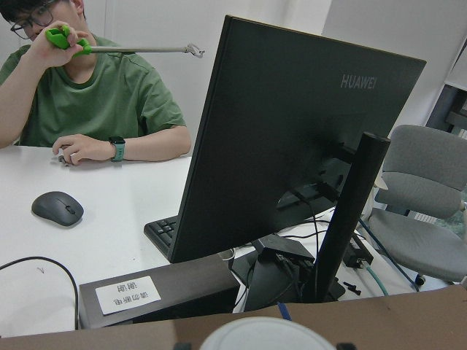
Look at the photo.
To place the small white label at the dark monitor, the robot would have to move it horizontally to the right in the image.
Since the dark monitor won't move, the keyboard at (159, 231) must go to the right in the image to meet it.
To place the small white label at the mouse, the robot would have to move it horizontally to the left in the image.
Along the camera's depth axis, the mouse relative to the dark monitor is farther.
Sliding the small white label over to the keyboard at (159, 231) would move it in the image in this vertical direction: up.
Looking at the image, the mouse is positioned relative to the small white label in this vertical direction: up.
The dark monitor is the target; the vertical direction the keyboard at (159, 231) needs to travel in the image is up.
toward the keyboard at (159, 231), the camera-relative depth direction for the dark monitor: farther
